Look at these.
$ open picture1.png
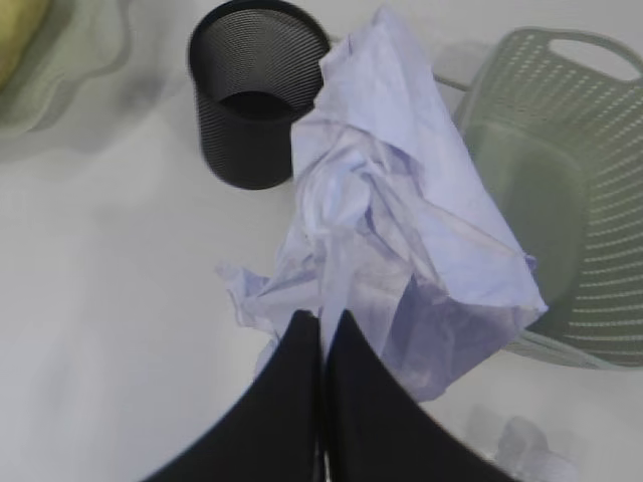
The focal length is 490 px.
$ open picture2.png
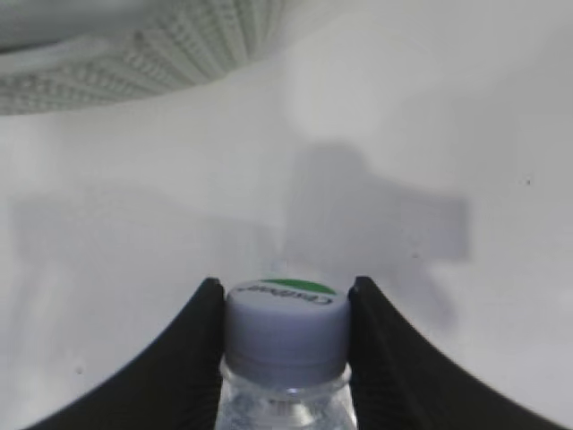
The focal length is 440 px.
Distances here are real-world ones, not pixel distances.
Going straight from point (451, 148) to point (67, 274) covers 137 mm.
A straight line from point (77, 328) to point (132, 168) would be 58 mm long.
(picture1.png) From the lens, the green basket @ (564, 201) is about 401 mm away.
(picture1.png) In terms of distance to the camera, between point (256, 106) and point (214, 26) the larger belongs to point (256, 106).
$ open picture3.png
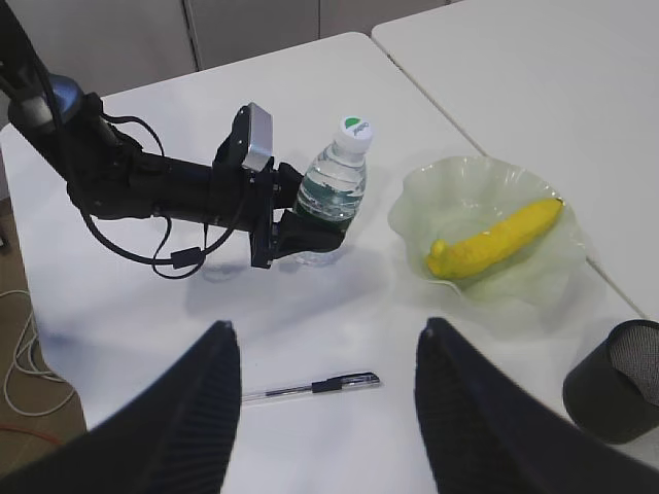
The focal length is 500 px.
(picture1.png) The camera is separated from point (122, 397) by 307 mm.
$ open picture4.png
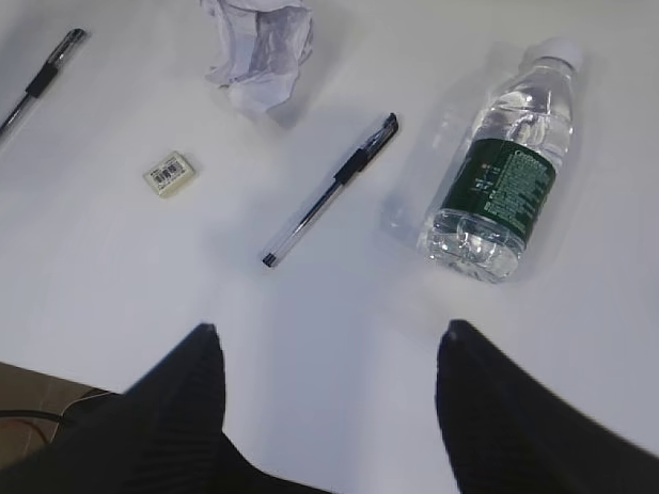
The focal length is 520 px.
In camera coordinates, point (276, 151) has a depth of 406 mm.
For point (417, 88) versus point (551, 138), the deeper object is point (417, 88).
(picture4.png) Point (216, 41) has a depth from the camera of 430 mm.
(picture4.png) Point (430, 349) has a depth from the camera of 367 mm.
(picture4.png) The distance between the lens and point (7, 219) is 414 mm.
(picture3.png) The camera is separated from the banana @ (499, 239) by 591 mm.
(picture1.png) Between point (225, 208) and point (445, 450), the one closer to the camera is point (445, 450).
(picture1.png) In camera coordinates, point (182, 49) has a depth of 396 mm.
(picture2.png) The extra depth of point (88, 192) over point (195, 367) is 69 mm.
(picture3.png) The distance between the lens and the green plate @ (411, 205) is 622 mm.
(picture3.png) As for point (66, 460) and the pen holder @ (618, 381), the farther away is the pen holder @ (618, 381).
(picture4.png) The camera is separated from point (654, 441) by 343 mm.
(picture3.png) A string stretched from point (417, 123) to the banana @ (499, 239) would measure 260 mm.
